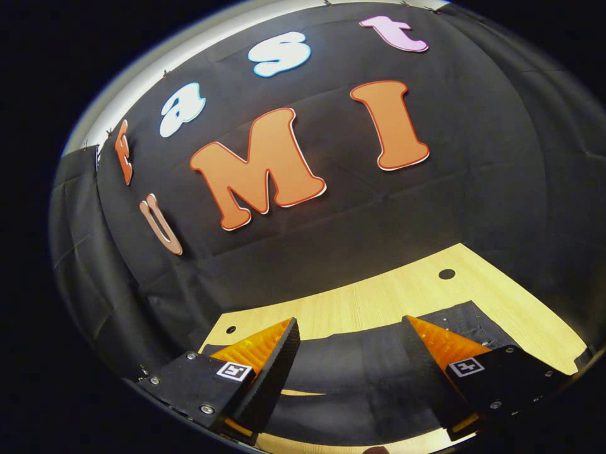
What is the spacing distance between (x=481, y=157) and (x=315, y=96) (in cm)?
58.8

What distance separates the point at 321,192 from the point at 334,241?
0.184 m

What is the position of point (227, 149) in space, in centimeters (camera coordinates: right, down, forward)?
(-23.3, -25.6, 52.9)

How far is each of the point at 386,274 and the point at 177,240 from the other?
0.822m

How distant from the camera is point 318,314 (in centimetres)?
63.2

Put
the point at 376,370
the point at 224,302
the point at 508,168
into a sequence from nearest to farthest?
1. the point at 376,370
2. the point at 508,168
3. the point at 224,302

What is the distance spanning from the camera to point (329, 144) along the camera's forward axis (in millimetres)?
499

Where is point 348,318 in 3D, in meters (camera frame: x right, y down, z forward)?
(0.129, 0.318, 0.549)

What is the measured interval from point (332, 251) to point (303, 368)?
0.423 m

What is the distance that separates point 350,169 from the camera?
1.722 feet

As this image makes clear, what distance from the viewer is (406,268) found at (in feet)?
2.126

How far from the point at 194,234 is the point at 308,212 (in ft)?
1.442

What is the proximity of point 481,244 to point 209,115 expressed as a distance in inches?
44.70

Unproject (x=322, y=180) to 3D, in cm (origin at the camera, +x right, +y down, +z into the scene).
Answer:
(5.2, -14.8, 54.4)

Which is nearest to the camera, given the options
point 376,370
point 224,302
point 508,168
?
point 376,370

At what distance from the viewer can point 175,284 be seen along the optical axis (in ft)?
2.504

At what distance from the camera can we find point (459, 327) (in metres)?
0.303

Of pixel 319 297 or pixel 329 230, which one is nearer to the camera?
pixel 329 230

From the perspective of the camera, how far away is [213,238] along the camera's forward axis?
0.672 m

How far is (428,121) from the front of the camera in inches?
17.08

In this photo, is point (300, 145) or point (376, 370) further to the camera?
point (300, 145)

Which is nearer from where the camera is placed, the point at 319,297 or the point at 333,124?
the point at 333,124

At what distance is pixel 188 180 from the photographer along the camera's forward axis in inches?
23.12
